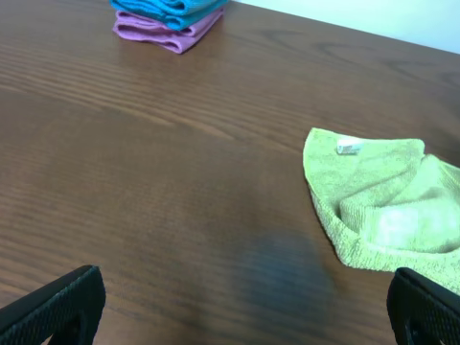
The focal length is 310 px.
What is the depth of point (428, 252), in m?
0.27
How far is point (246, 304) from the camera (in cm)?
21.4
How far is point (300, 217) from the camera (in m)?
0.27
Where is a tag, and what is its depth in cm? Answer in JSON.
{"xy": [349, 144], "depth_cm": 33.5}
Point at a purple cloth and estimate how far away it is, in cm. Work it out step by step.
Pixel: (136, 28)
Edge pixels: (117, 33), (208, 30)
Span in the image = √((208 - 117)² + (33 - 30)²) = 91 px
Actual span ≈ 12.4 cm
Distance from the camera = focal length · actual span / span in the image = 310 · 12.4 / 91 = 42.2 cm
